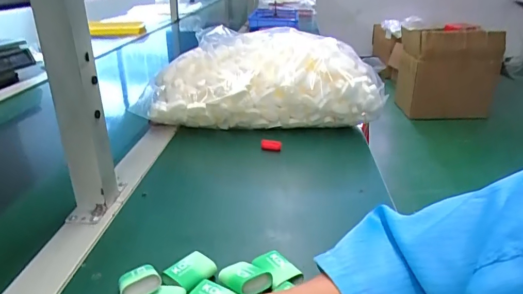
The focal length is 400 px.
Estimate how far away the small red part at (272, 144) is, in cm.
68.0
